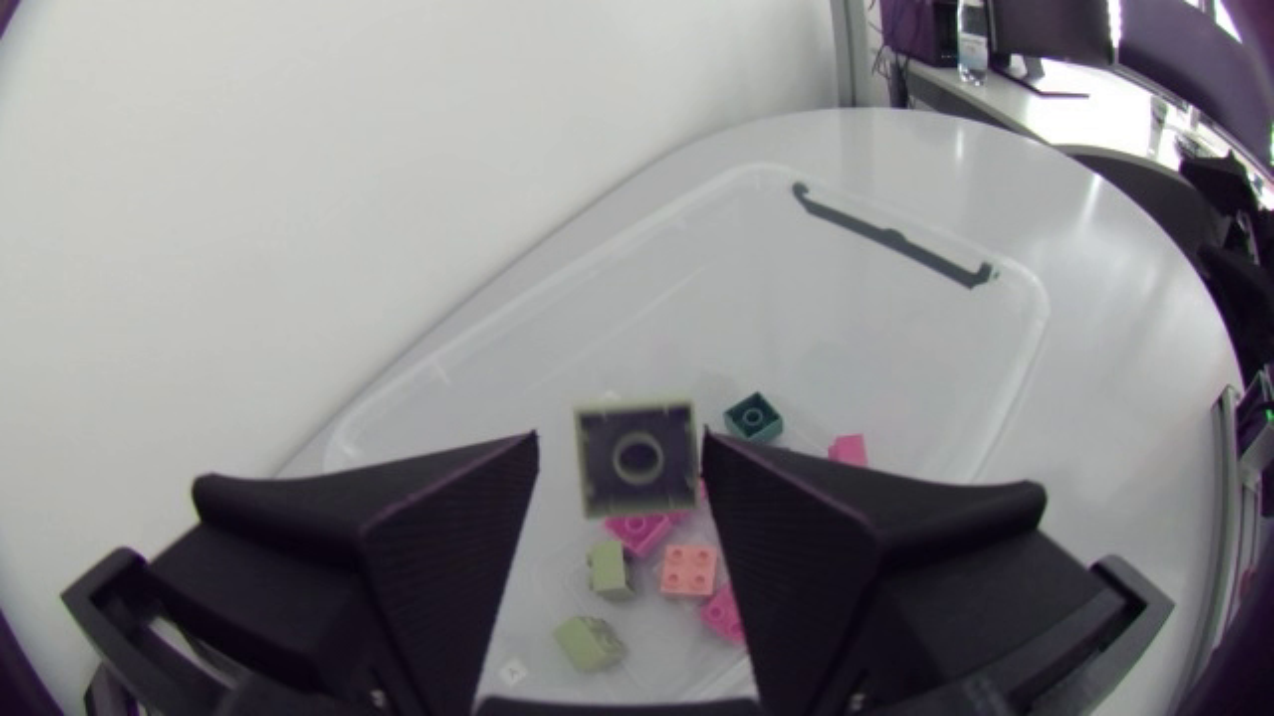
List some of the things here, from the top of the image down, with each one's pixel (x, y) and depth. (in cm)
clear plastic tray: [729, 293]; 26.6 cm
dark teal toy brick: [753, 418]; 30.6 cm
magenta toy brick: [850, 448]; 25.1 cm
magenta toy brick: [637, 534]; 26.2 cm
pink toy brick: [685, 569]; 24.0 cm
light green toy brick: [610, 577]; 23.6 cm
magenta toy brick: [719, 613]; 21.4 cm
light green toy brick: [590, 645]; 20.6 cm

